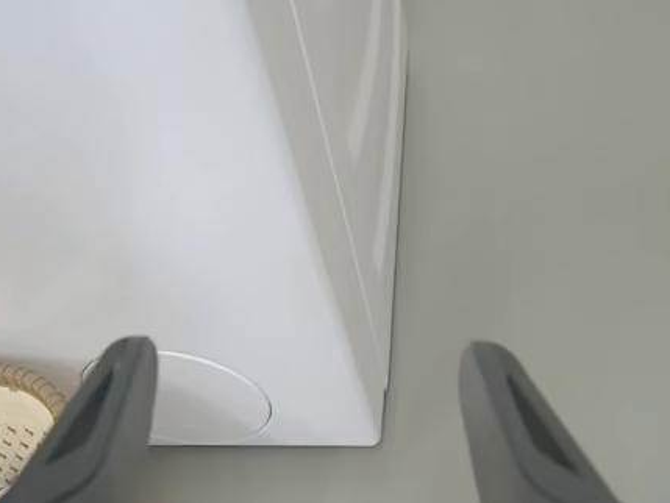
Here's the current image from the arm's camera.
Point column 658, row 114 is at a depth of 599 millimeters.
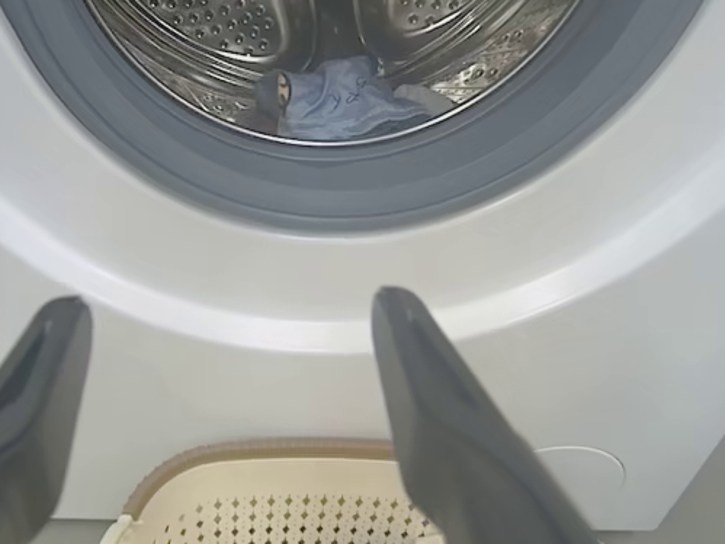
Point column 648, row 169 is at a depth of 408 millimeters.
